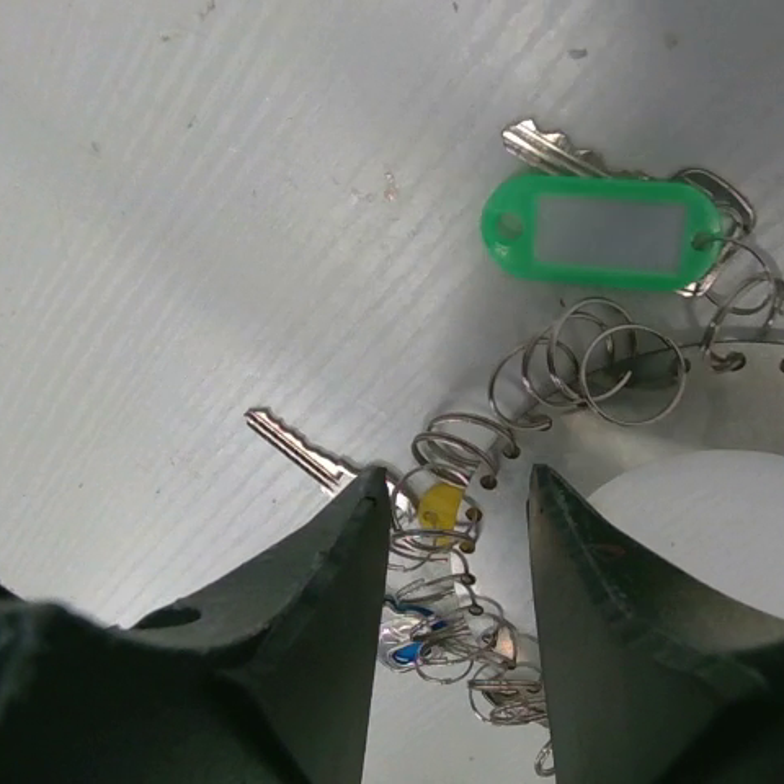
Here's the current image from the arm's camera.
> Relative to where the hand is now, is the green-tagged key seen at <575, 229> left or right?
I'm going with right.
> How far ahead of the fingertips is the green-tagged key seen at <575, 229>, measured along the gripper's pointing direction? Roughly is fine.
Approximately 4 centimetres.
